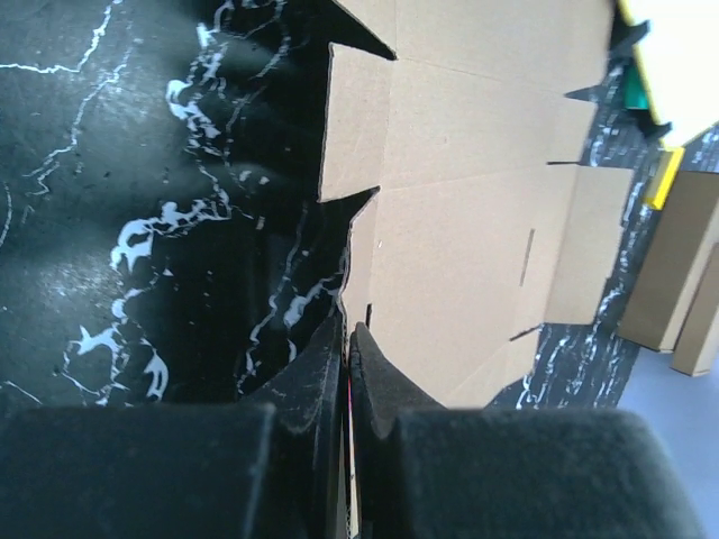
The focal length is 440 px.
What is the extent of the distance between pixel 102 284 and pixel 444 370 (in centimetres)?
26.7

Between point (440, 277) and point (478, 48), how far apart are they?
0.157m

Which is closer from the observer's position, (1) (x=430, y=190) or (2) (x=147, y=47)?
(2) (x=147, y=47)

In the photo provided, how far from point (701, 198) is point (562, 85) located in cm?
39.1

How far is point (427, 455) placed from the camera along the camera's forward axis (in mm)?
31

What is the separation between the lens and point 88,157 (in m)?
0.190

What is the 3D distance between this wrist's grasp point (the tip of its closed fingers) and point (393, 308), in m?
0.146

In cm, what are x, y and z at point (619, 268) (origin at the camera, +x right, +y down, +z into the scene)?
(37.2, -0.5, 60.5)

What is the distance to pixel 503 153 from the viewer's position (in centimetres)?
34.1

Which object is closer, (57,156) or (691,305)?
(57,156)

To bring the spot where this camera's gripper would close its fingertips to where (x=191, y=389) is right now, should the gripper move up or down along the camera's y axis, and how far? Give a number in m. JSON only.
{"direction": "down", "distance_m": 0.048}

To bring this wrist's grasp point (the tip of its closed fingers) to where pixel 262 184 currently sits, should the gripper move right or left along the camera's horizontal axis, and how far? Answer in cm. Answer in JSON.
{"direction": "left", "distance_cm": 4.8}

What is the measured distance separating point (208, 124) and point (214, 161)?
0.059 feet

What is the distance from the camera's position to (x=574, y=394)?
0.636 metres

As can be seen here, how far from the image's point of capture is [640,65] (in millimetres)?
426

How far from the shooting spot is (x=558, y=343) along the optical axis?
55.0cm

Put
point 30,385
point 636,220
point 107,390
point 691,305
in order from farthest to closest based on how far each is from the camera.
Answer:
point 691,305 → point 636,220 → point 107,390 → point 30,385

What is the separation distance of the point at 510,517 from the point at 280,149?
238mm

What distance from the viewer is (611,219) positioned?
1.653 feet

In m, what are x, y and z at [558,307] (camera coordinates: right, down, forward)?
(0.240, 0.040, 0.506)

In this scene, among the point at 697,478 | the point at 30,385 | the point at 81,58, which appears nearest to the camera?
the point at 81,58

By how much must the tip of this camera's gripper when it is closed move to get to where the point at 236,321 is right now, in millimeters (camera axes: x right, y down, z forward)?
(-66, 10, 109)

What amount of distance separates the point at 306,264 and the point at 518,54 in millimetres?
221

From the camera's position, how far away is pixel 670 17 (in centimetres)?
39.2

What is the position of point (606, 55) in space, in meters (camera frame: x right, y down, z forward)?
(0.246, -0.210, 0.420)

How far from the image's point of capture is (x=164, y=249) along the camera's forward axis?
0.221 metres

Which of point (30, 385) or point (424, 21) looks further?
point (424, 21)
